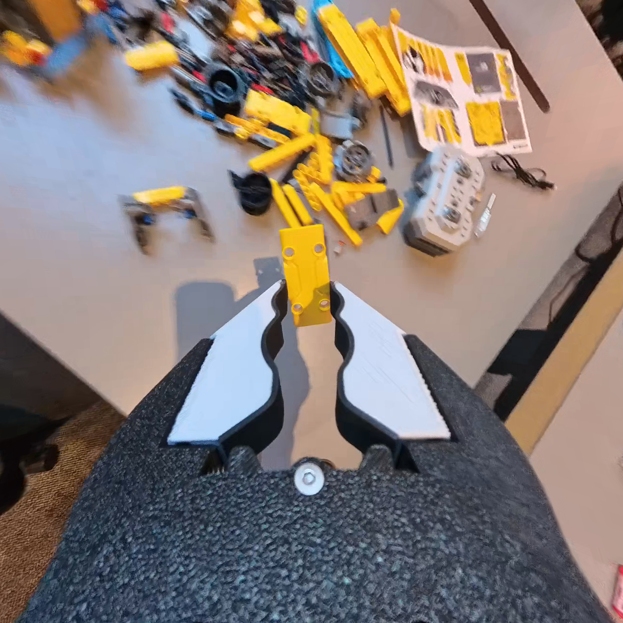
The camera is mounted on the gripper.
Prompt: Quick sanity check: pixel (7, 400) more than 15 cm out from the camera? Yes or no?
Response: Yes

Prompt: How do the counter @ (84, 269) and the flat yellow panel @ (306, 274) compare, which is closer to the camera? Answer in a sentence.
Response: The counter @ (84, 269) and the flat yellow panel @ (306, 274) differ in depth, and the closer of them is the flat yellow panel.

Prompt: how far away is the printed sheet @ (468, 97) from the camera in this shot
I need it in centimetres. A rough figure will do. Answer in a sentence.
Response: From where the picture was taken, the printed sheet @ (468, 97) is about 31 cm away.

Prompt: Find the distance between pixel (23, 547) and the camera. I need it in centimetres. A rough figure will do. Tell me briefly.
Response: In camera coordinates, pixel (23, 547) has a depth of 72 cm.

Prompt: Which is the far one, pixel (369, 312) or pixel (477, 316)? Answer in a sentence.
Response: Of pixel (369, 312) and pixel (477, 316), the more remote from the camera is pixel (477, 316).

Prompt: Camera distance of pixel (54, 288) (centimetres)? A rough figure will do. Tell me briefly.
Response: Pixel (54, 288) is at a depth of 20 cm.

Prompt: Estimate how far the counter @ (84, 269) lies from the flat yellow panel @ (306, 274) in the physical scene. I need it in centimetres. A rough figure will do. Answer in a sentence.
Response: Measured point to point, the flat yellow panel @ (306, 274) and the counter @ (84, 269) are 19 cm apart.

